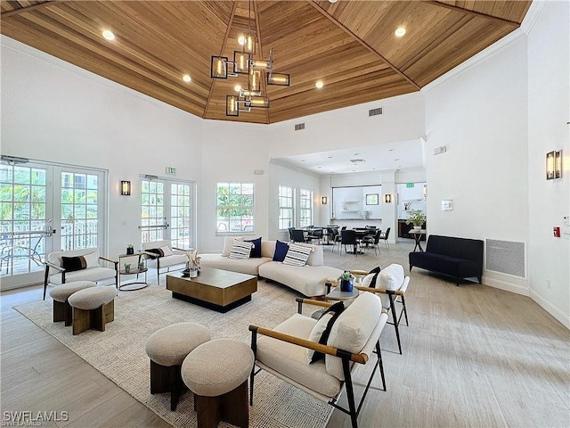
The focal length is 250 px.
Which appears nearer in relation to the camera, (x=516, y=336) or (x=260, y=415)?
(x=260, y=415)

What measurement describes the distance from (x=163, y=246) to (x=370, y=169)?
29.3 feet

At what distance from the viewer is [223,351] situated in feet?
5.59

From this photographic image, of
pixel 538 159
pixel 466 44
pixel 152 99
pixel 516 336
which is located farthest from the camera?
pixel 152 99

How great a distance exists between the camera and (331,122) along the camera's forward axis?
7.59 m

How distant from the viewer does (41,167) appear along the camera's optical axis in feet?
16.1

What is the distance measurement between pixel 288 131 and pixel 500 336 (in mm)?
7217

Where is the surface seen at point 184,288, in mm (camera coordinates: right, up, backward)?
(-1535, -1140, -3869)

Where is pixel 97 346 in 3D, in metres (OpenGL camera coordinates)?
(-1.97, -1.39, -2.66)

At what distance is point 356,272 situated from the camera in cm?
375

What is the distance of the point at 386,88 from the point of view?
6422mm

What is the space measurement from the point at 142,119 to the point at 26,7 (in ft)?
8.91

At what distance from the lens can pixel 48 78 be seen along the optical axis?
191 inches

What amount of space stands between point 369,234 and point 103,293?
758 cm

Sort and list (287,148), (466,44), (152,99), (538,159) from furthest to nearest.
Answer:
(287,148)
(152,99)
(466,44)
(538,159)

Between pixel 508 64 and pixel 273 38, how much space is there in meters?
4.43

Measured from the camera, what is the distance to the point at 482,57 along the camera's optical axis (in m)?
4.87

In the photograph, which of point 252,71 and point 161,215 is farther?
point 161,215

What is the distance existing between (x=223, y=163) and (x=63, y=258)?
5.12 metres

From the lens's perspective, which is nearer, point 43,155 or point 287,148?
point 43,155

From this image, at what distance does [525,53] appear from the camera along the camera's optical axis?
421cm

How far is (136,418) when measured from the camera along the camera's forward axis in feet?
5.81

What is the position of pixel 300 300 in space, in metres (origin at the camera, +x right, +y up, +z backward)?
(0.15, -0.82, -2.40)
